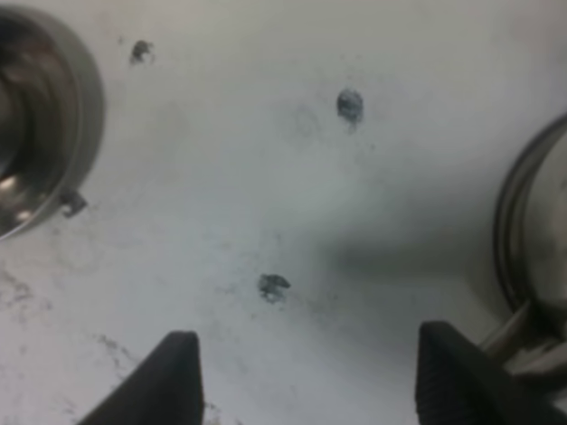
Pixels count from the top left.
From the camera, how far is the spot at pixel <251, 390>? Answer: 7.5in.
How far away does the spot at pixel <185, 286> sit from the point where this was shot? Answer: 7.7in.
What's the camera depth reading for the spot at pixel <287, 147>? Answer: 7.7in.
depth from camera for the spot at pixel <122, 139> Answer: 8.1in.
Please tell me the depth of the spot at pixel <402, 93> as seen from the camera. Answer: 7.6in.
From the camera, how far is the spot at pixel <96, 146>? Answer: 8.2in.
